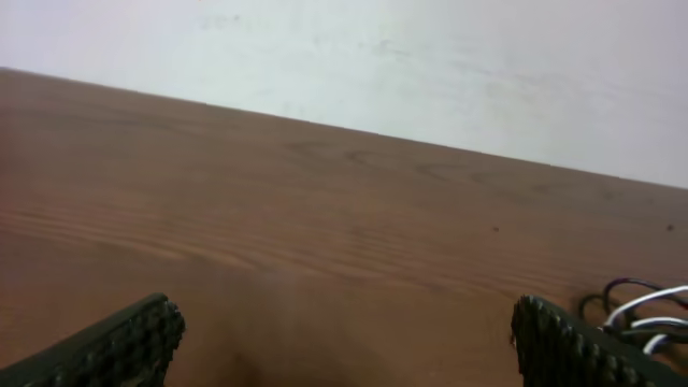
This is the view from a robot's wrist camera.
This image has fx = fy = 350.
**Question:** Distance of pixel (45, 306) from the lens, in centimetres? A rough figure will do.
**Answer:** 26 centimetres

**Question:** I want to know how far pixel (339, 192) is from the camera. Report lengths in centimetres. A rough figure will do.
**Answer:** 45 centimetres

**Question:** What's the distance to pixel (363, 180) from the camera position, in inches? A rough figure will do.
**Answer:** 19 inches

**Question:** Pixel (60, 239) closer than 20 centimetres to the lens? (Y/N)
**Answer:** N

